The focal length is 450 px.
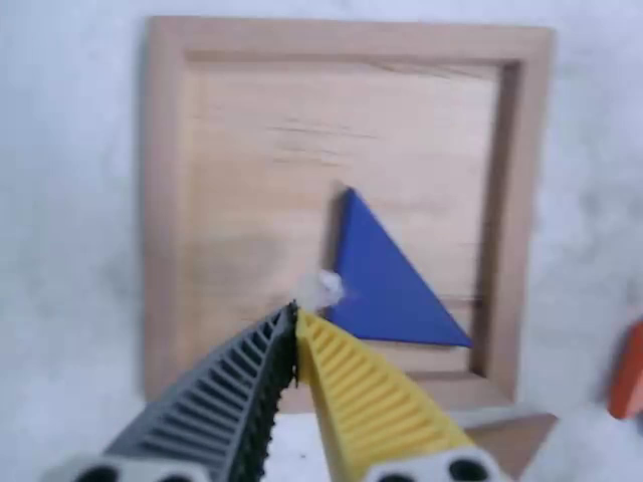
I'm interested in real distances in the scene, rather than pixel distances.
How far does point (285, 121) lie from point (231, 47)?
0.087ft

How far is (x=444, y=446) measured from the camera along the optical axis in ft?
0.266

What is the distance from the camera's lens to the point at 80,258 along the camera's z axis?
5.82 inches

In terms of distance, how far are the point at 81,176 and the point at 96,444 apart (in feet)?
0.299

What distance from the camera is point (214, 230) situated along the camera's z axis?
0.147 meters

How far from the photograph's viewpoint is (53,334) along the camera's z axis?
0.496 ft

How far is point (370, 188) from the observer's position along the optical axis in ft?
0.491

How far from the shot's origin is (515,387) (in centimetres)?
16.3

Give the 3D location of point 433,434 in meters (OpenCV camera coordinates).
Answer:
(0.020, 0.035, 0.083)

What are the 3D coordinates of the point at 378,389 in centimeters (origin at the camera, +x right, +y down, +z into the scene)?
(1.2, 3.1, 9.5)

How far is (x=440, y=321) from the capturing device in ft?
0.519

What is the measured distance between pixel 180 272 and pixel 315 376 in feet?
0.220

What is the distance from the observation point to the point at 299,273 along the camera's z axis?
15.2 centimetres

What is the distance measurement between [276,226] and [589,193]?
0.347ft

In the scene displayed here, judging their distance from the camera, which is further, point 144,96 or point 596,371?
point 596,371

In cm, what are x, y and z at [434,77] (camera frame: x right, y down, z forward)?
(3.6, -5.2, 14.5)

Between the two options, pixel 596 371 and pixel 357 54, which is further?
pixel 596 371

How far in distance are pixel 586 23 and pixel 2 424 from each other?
0.235 meters

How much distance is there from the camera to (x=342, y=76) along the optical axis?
142 millimetres

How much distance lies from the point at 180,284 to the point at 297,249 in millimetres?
40
